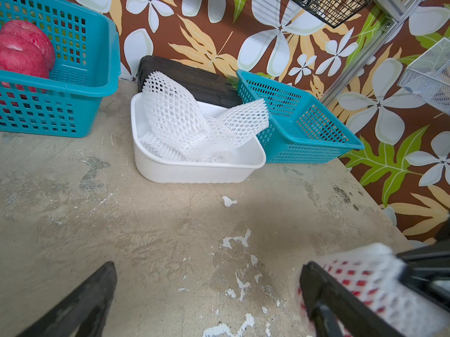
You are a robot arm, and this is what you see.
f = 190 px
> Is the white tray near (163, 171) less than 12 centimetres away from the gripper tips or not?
nope
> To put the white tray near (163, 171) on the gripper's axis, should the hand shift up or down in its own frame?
down
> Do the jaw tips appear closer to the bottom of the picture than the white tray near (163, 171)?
yep
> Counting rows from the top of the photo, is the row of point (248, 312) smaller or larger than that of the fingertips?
larger
